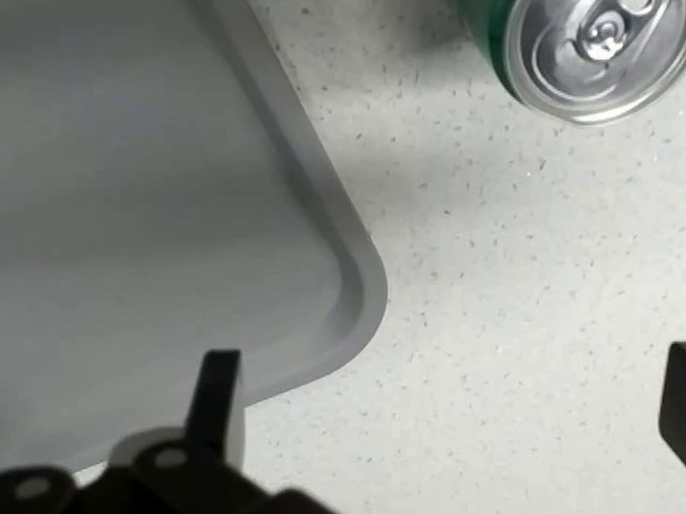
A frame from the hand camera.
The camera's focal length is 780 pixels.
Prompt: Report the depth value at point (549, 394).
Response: 43.9cm

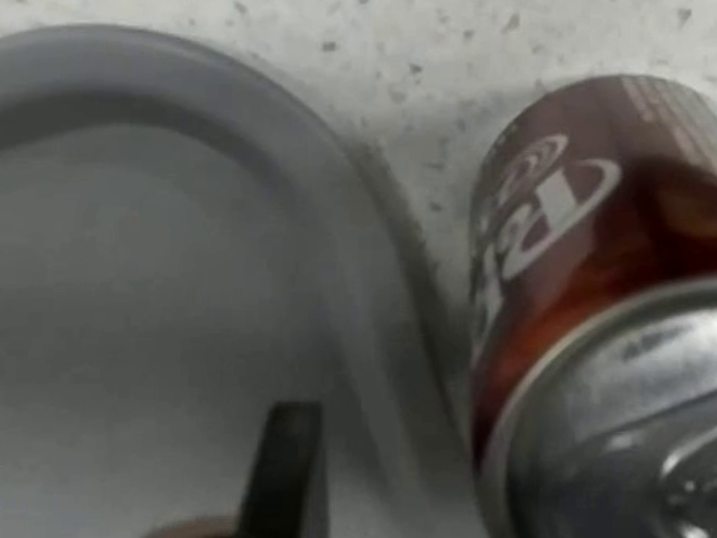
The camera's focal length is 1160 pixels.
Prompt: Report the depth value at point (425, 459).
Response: 23.1cm

